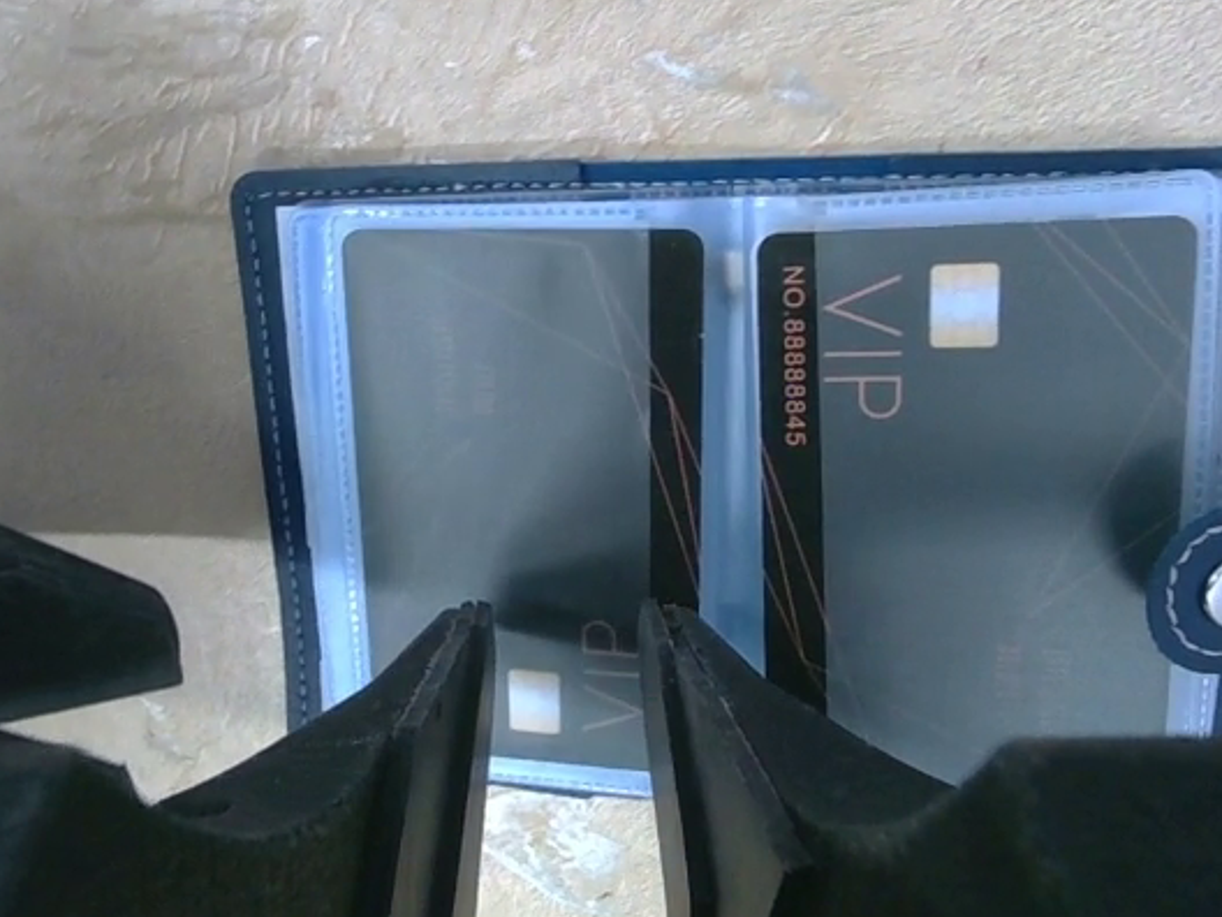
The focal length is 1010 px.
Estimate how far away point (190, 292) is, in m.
0.17
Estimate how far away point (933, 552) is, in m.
0.14
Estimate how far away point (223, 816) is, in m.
0.07
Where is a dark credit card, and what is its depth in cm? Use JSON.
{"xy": [519, 329], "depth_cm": 14.8}
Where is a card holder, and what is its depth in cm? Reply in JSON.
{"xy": [725, 202], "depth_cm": 14.1}
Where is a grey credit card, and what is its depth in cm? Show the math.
Pixel: (977, 348)
Opposite edges: (765, 505), (1184, 495)
Apparent span = √((1184 − 765)² + (505 − 495)²) = 419 px
Physical span ≈ 5.7 cm
Depth = focal length × physical span ÷ apparent span = 1010 × 5.7 ÷ 419 = 13.7 cm
